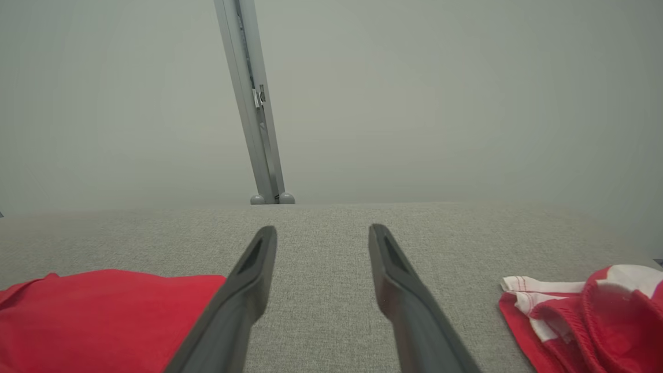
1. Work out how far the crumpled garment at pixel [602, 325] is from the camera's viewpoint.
About 18.5 centimetres.
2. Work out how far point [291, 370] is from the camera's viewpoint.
About 19.2 centimetres.
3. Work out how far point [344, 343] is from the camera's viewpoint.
About 21.0 centimetres.
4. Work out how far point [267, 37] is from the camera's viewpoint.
About 60.3 centimetres.
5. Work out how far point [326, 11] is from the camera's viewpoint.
About 57.0 centimetres.
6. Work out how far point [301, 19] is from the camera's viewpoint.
About 58.2 centimetres.
